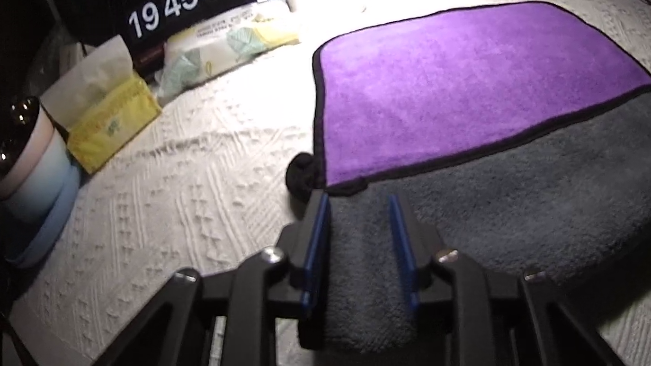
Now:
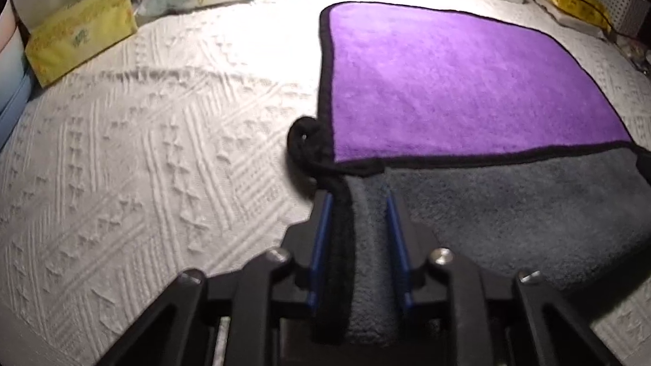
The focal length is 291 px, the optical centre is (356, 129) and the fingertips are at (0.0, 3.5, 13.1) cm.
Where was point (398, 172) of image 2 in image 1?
[380, 185]
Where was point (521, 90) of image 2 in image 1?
[518, 69]
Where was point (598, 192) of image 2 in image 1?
[618, 153]
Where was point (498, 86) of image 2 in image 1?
[490, 74]
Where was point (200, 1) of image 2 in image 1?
[209, 72]
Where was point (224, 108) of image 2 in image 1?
[237, 161]
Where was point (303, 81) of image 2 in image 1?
[301, 122]
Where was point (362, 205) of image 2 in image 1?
[346, 222]
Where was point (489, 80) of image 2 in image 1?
[480, 70]
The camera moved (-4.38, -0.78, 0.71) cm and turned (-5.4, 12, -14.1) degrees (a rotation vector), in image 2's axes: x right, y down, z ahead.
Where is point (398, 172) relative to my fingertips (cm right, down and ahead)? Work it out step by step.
Same point in image 1: (380, 185)
Lens distortion: small
Corrected for the turn = (380, 185) rotated by (5.4, -12, 14.1) degrees = (308, 154)
Parallax in x = 308 - 398 = -90 px
Pixels from centre = 308 - 356 = -48 px
Depth = (focal length * move right - pixels from centre * move ahead) / parallax = (291 * (-4.38) - (-48) * 0.71) / (-90) = (-1274.58 - (-34.08)) / (-90) = -1240.5 / (-90) = 13.8 cm
Right of the camera = (x - centre x) * depth / focal length = (398 - 356) * 13.8 / 291 = 2.0 cm
Down from the camera = (y - centre y) * depth / focal length = (172 - 129) * 13.8 / 291 = 2.0 cm
From the fingertips = (right, down, depth) - fingertips = (2.0, 2.0, 13.8) - (0.0, 3.5, 13.1) = (2.0, -1.5, 0.7) cm
Between the fingers? maybe
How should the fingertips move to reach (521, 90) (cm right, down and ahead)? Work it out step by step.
Same point in image 1: (518, 69)
Lens distortion: noticeable, but triangulation still works here
Corrected for the turn = (518, 69) rotated by (5.4, -12, 14.1) degrees = (460, 78)
Parallax in x = 460 - 521 = -61 px
Pixels from centre = 460 - 356 = 104 px
Depth = (focal length * move right - pixels from centre * move ahead) / parallax = (291 * (-4.38) - 104 * 0.71) / (-61) = (-1274.58 - 73.84) / (-61) = -1348.42 / (-61) = 22.1 cm
Right of the camera: about 14.3 cm
Down from the camera: about -3.4 cm
From the fingertips = (right, down, depth) - fingertips = (14.3, -3.4, 22.1) - (0.0, 3.5, 13.1) = (14.3, -6.9, 9.0) cm
Between the fingers? no
